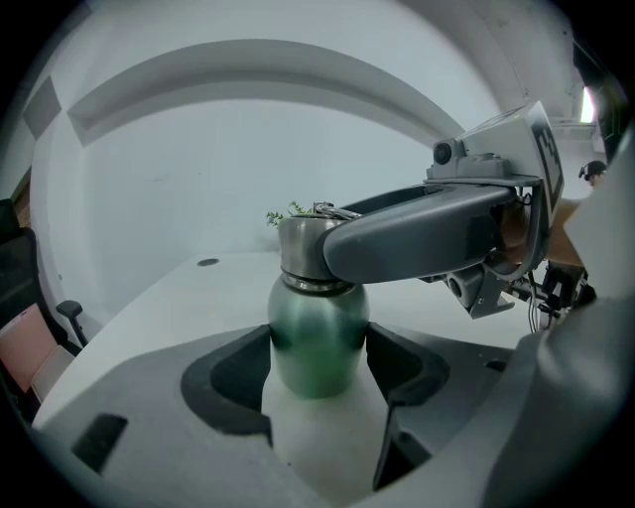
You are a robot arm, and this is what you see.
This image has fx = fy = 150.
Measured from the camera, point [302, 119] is 444 millimetres away.
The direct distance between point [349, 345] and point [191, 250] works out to 613 millimetres.
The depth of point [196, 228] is 442 millimetres.
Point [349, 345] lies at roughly 76 millimetres from the camera.
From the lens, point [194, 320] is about 181 millimetres away.
